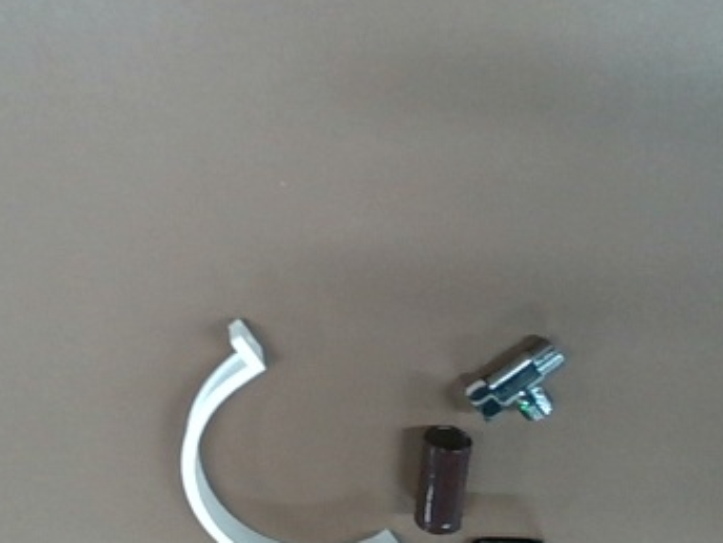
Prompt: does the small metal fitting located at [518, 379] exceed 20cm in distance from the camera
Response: yes

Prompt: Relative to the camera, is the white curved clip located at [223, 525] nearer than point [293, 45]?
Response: no

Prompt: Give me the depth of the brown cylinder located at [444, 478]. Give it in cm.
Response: 48.6cm

